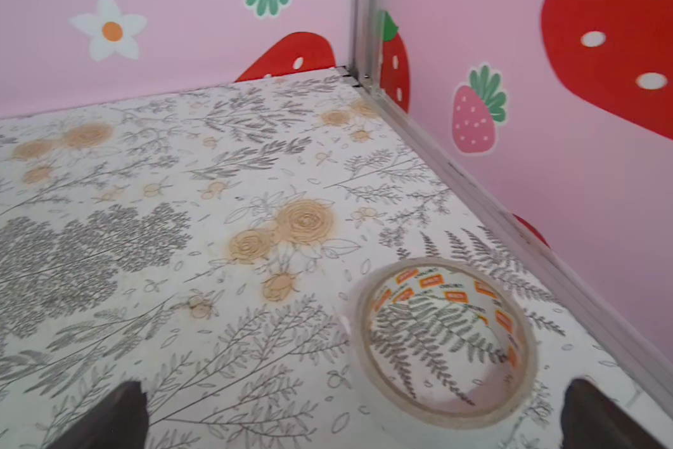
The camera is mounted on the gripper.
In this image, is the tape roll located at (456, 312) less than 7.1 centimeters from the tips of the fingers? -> no
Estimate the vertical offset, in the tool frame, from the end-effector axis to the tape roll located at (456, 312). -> 9.5 centimeters down
